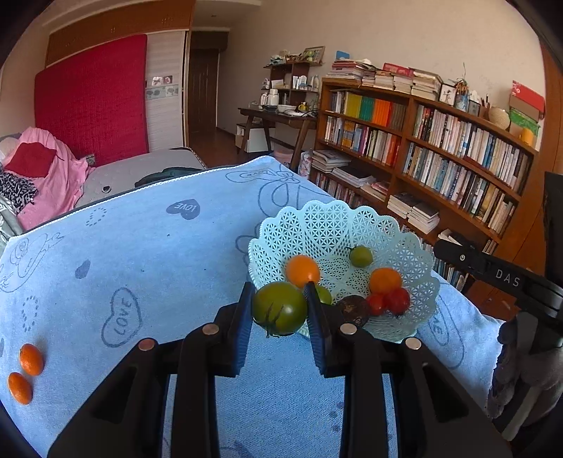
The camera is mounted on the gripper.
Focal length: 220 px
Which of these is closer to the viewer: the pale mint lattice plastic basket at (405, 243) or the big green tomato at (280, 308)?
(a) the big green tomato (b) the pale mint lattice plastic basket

a

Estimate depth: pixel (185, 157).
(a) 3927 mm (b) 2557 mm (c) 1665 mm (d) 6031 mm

c

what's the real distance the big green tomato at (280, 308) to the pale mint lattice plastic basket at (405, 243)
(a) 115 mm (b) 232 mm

b

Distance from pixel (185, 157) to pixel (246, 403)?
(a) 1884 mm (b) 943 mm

a

